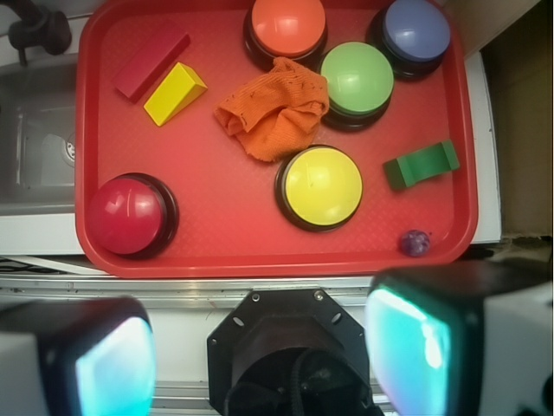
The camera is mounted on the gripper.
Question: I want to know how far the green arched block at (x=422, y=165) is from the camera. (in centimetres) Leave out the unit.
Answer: 28.2

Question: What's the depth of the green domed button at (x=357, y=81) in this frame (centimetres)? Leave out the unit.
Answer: 26.2

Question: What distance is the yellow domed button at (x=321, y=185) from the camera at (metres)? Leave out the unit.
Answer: 0.259

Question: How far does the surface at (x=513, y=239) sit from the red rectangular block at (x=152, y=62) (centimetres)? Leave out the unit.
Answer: 43.1

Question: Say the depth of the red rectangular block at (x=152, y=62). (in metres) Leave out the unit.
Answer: 0.283

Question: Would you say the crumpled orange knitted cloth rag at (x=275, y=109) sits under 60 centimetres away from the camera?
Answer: yes

